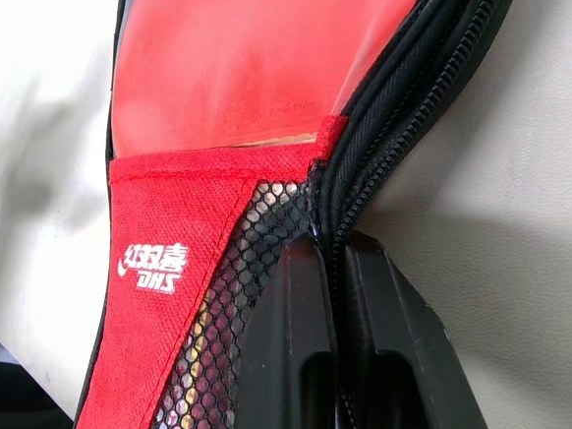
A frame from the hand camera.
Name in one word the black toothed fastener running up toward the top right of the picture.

Zipper

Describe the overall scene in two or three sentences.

A red and black case with a mesh panel and a white printed logo rests on a pale, leather-like surface. A black zipper runs along its edge, and two dark gripper fingers reach in from the bottom of the picture. The light is bright at the left, with soft shadows on the right.

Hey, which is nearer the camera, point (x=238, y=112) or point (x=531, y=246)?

Point (x=531, y=246).

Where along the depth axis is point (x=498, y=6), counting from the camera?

Approx. 7.9 cm.

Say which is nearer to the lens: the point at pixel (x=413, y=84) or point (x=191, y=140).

The point at pixel (x=413, y=84).

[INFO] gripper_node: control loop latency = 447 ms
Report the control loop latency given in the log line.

The control loop latency is 447 ms.

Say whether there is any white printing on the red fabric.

Yes, there is a white logo with lettering printed on the red fabric.

